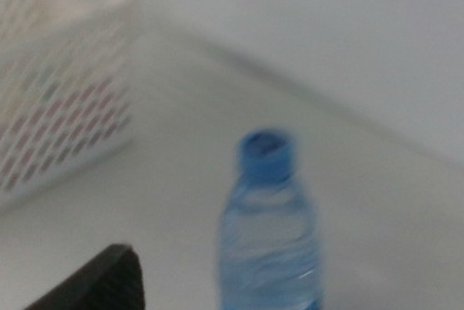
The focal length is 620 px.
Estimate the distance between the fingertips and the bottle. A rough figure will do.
23 centimeters
